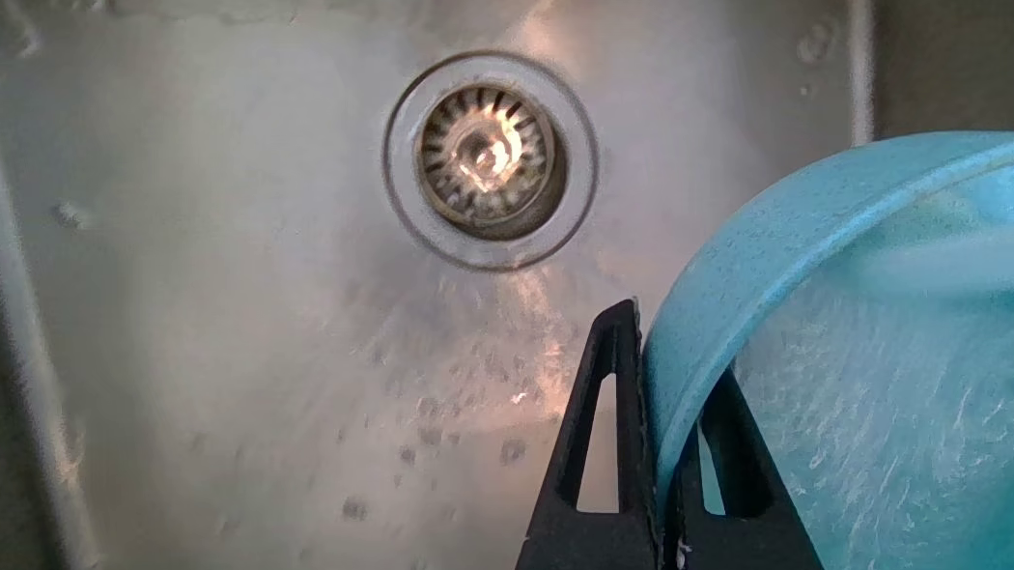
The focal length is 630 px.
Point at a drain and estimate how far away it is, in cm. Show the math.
Location: (488, 144)
Opposite edges: (489, 54), (489, 268)
Size in the image = 268 - 54 = 214 px
True size: about 11.9 cm
Distance from the camera = focal length * true size / size in the image = 630 * 11.9 / 214 = 35.0 cm
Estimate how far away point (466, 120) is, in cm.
35.5
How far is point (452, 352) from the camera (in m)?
0.38
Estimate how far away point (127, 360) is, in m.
0.33
